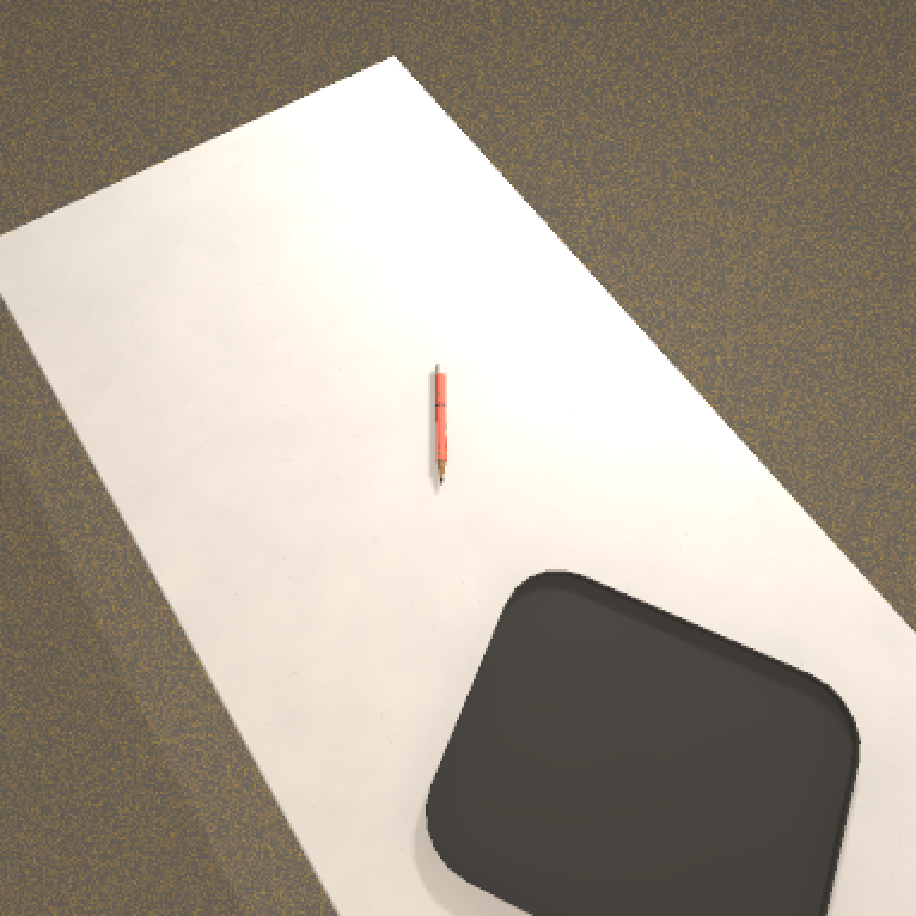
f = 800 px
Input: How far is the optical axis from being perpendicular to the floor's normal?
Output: 66°
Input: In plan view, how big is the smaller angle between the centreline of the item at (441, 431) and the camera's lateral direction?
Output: 89°
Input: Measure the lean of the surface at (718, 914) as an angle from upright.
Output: 90°
